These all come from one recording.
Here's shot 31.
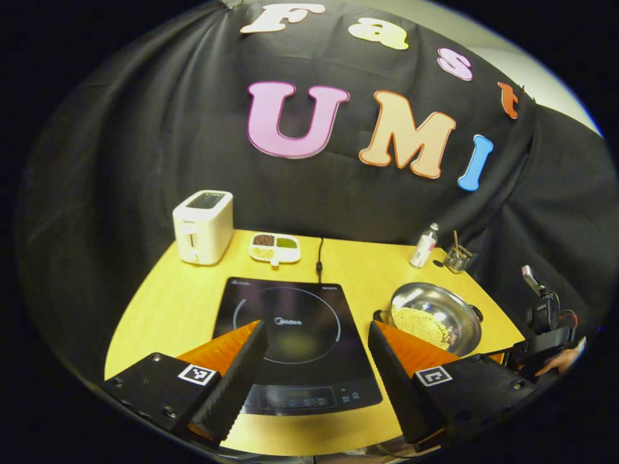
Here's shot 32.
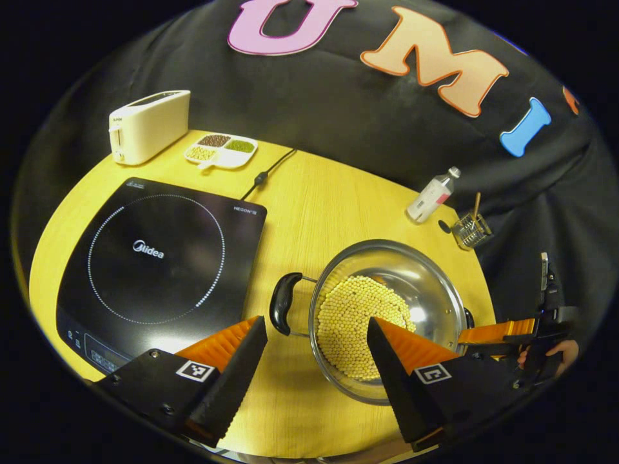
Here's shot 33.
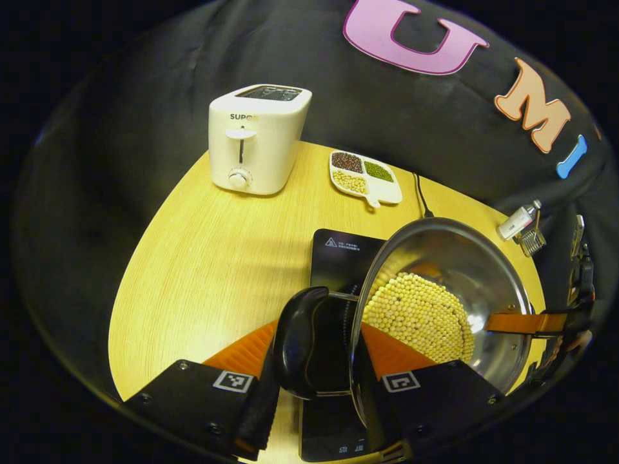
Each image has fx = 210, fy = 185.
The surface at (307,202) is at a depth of 32.9 cm.
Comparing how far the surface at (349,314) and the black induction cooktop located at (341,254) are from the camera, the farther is the black induction cooktop located at (341,254).
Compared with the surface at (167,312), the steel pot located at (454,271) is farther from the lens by 4.2 cm.
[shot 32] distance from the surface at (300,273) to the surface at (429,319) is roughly 24.0 cm
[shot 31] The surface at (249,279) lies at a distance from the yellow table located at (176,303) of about 18.7 cm.
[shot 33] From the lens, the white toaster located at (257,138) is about 22.4 cm away.
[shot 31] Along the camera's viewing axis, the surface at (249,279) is 43.9 cm out.
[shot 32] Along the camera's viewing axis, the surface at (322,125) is 47.0 cm out.
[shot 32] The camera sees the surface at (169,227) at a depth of 23.0 cm.
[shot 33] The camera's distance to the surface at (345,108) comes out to 38.7 cm.
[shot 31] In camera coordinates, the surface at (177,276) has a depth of 43.6 cm.
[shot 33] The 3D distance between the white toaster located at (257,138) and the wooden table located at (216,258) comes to 17.0 cm.
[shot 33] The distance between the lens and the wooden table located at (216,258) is 22.5 cm.
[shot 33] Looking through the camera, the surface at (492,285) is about 17.9 cm away.
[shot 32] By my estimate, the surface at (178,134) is 41.2 cm from the camera.
